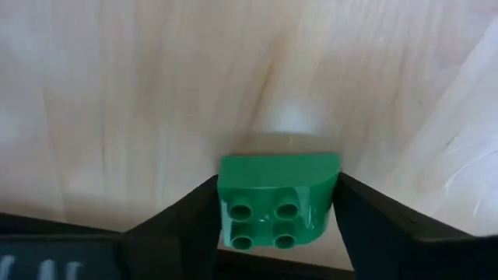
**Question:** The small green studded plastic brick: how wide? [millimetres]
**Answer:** 36 mm

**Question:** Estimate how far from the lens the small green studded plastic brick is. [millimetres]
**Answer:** 75 mm

